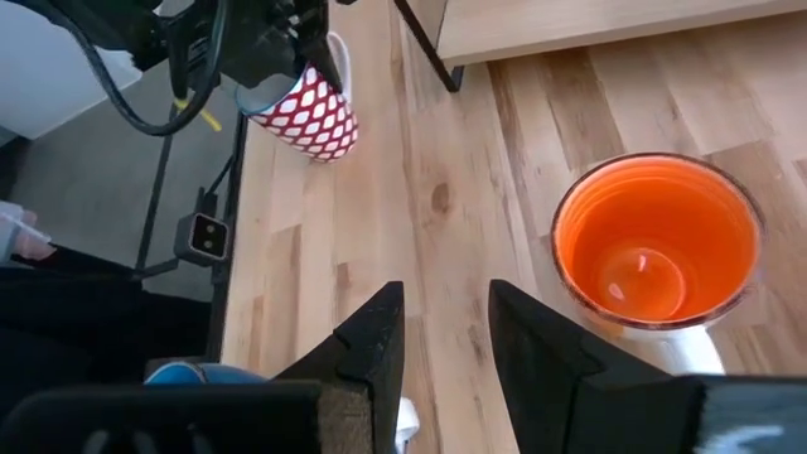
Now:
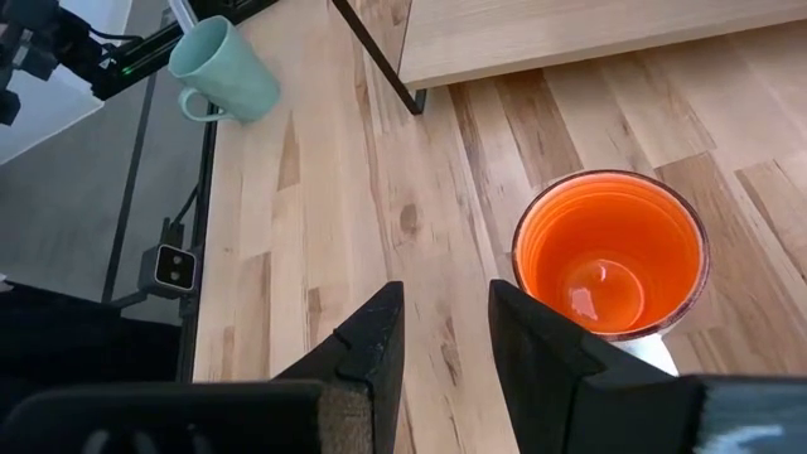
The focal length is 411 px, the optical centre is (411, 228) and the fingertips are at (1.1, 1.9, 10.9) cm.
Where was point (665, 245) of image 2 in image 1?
[714, 236]
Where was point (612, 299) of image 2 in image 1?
[651, 288]
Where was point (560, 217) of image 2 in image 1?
[601, 201]
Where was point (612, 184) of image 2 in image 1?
[660, 169]
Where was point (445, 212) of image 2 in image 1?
[479, 192]
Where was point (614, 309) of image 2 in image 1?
[653, 298]
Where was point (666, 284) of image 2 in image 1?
[713, 276]
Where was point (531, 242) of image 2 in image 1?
[569, 226]
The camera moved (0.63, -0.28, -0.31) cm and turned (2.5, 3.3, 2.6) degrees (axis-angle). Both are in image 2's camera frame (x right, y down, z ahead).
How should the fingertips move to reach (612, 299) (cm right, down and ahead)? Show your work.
Match in image 1: (651, 288)
Lens distortion: small, but there's too little parallax to triangulate reliably
Estimated depth ≈ 27.0 cm
Right of the camera = (x − centre x) × depth ÷ focal length = (612 − 411) × 27.0 ÷ 411 = 13.2 cm
Down from the camera = (y − centre y) × depth ÷ focal length = (299 − 228) × 27.0 ÷ 411 = 4.7 cm
Offset = (right, down, depth) − fingertips = (13.2, 4.7, 27.0) − (1.1, 1.9, 10.9) = (12.1, 2.8, 16.1) cm
Between the fingers? no
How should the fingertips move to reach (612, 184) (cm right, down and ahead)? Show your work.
Match in image 1: (660, 169)
Lens distortion: small, but there's too little parallax to triangulate reliably
Estimated depth ≈ 21.4 cm
Right of the camera = (x − centre x) × depth ÷ focal length = (612 − 411) × 21.4 ÷ 411 = 10.5 cm
Down from the camera = (y − centre y) × depth ÷ focal length = (184 − 228) × 21.4 ÷ 411 = -2.3 cm
Offset = (right, down, depth) − fingertips = (10.5, -2.3, 21.4) − (1.1, 1.9, 10.9) = (9.4, -4.2, 10.5) cm
Between the fingers? no
